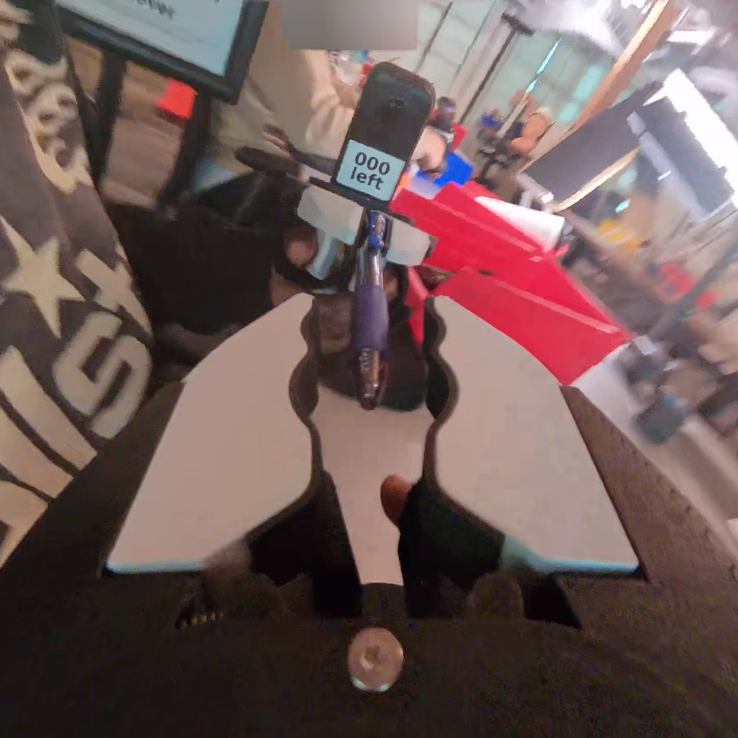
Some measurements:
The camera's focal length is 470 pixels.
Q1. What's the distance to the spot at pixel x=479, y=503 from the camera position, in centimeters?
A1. 7.2 cm

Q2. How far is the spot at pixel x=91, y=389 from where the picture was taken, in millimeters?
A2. 237 mm

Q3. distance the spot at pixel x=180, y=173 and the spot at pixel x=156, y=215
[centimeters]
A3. 83.8 cm

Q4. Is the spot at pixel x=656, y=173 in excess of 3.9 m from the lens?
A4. Nope

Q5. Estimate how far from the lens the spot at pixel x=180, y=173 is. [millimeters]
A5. 1056 mm

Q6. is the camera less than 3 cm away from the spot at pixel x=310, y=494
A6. Nope

